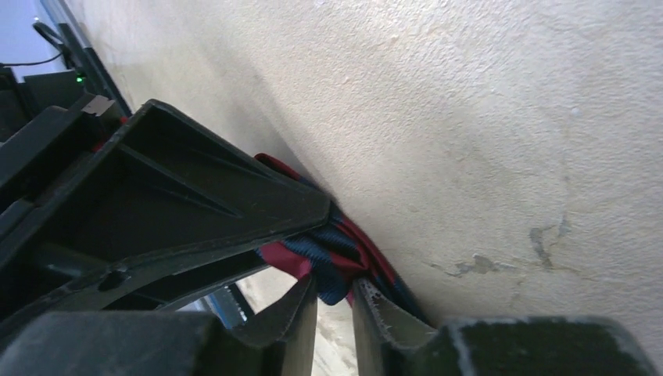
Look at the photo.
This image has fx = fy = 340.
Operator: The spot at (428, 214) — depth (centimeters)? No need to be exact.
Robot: 12 cm
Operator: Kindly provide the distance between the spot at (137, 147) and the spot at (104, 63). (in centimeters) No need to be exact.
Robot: 35 cm
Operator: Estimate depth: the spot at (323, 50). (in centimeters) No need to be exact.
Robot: 12 cm
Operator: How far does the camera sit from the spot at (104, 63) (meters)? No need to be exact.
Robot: 0.38 m
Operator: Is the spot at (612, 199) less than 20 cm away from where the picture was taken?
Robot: yes
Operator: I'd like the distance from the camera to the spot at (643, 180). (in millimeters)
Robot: 70 mm
